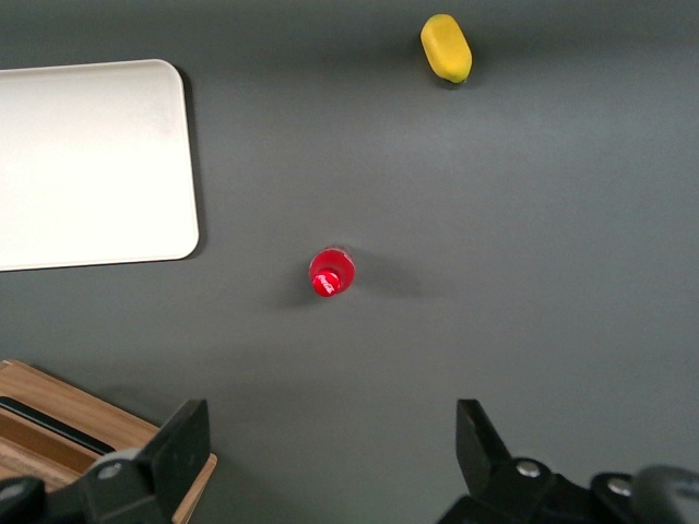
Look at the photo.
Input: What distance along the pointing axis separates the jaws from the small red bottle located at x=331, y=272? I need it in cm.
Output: I'd say 33.6 centimeters.
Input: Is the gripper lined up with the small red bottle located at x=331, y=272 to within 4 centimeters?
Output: yes
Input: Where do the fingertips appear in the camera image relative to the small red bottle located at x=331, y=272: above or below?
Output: The fingertips appear below the small red bottle located at x=331, y=272 in the camera image.
